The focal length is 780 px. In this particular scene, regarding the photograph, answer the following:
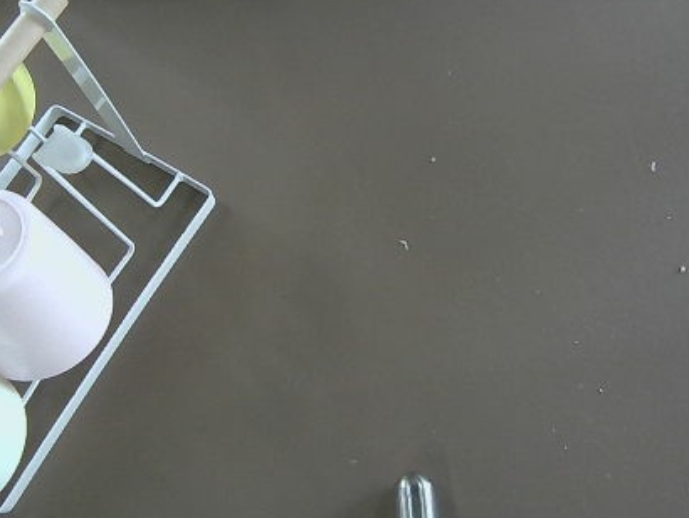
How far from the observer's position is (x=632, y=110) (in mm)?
537

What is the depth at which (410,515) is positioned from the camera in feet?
1.488

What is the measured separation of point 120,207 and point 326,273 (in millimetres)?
146

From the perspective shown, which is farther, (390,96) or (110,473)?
(390,96)

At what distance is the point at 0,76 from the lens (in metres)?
0.359

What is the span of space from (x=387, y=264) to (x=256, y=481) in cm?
15.5

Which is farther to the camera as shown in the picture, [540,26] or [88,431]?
[540,26]

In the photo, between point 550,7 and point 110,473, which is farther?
point 550,7

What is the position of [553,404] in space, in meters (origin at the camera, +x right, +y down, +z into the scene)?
(0.127, 0.088, 0.481)

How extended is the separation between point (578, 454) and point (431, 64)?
277mm

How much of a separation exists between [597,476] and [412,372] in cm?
12.3

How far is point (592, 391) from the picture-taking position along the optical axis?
19.03 inches

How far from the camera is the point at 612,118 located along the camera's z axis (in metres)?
0.535

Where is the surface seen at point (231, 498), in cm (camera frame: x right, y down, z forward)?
(-6.7, 14.0, 46.9)

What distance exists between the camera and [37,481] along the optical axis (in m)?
0.472

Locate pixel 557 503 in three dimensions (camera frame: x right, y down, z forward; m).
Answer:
(0.124, 0.142, 0.466)

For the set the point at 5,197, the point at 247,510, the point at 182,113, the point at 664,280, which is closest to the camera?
the point at 5,197

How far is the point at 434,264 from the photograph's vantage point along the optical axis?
0.507 m

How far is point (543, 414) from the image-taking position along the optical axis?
0.480 meters

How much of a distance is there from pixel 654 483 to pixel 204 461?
266 mm

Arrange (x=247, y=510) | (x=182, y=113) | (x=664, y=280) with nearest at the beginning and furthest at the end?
(x=247, y=510), (x=664, y=280), (x=182, y=113)

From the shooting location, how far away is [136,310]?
1.633ft

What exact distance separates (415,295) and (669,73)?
243 mm
